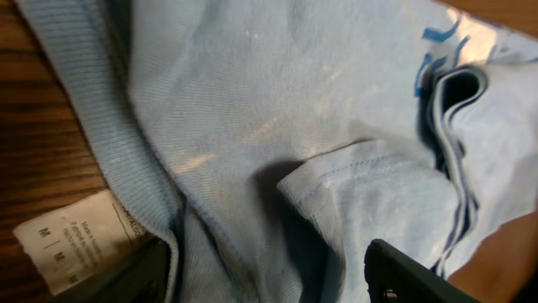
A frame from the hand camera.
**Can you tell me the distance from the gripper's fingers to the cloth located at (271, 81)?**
2.4 in

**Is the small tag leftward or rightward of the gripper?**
Left

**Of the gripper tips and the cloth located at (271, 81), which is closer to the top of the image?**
The cloth located at (271, 81)

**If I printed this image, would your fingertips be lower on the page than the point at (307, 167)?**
Yes

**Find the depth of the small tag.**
3.2 in

